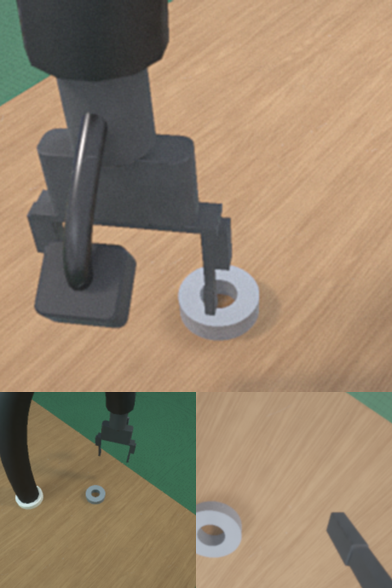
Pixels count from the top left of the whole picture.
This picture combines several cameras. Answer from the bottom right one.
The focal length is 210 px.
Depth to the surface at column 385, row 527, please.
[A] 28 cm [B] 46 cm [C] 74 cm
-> [A] 28 cm
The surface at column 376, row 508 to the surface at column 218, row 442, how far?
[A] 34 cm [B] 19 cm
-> [B] 19 cm
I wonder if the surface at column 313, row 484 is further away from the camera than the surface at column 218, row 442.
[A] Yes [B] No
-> [A] Yes
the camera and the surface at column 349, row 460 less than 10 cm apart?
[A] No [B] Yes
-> [A] No
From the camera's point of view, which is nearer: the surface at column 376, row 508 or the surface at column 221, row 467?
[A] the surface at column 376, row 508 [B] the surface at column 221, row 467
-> [B] the surface at column 221, row 467
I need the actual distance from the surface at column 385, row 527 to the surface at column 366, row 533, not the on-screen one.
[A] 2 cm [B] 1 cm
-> [A] 2 cm
